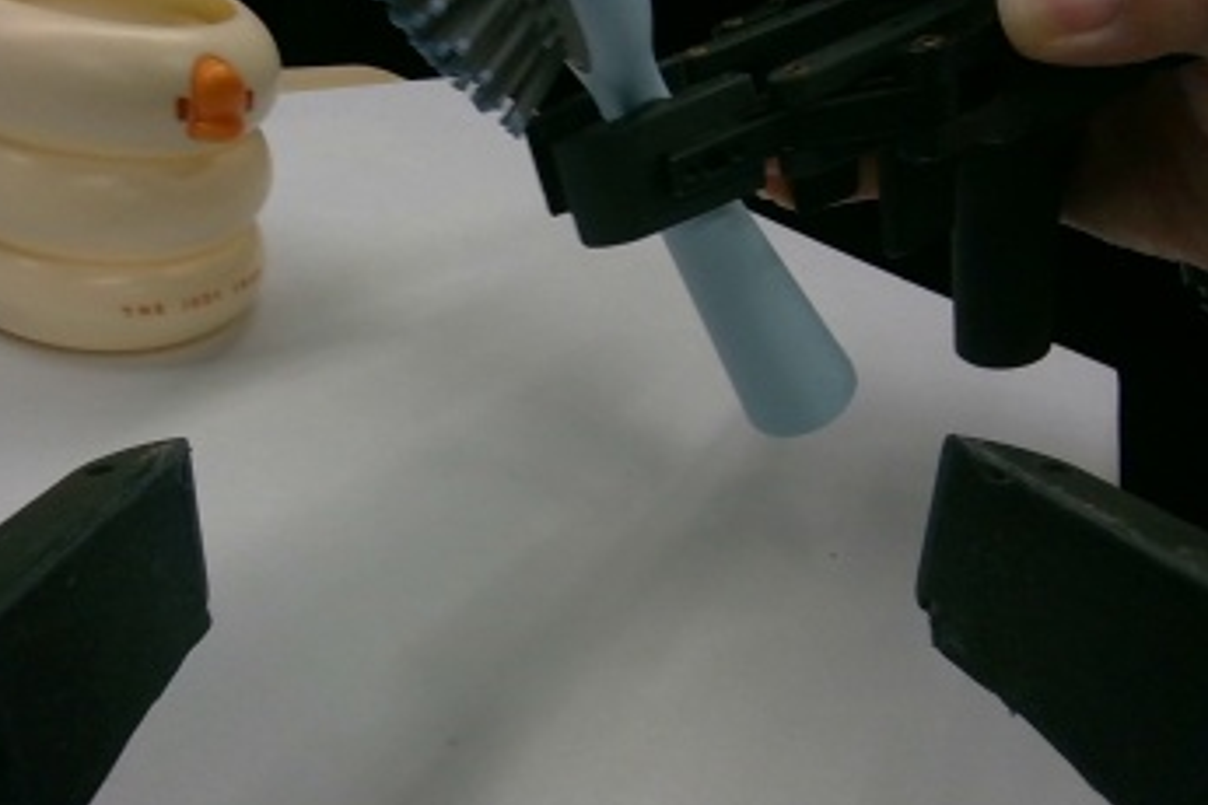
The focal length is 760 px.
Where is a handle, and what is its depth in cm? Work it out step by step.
Position in the image: (793, 372)
Edge pixels: (715, 343), (806, 297)
Span in the image = √((806 − 715)² + (343 − 297)²) = 102 px
Physical span ≈ 2.4 cm
Distance = focal length × physical span / span in the image = 760 × 2.4 / 102 = 17.9 cm
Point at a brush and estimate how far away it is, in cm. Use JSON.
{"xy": [498, 36], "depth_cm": 13.3}
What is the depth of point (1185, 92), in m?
0.162
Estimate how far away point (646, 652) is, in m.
0.206
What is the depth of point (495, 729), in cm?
17.7
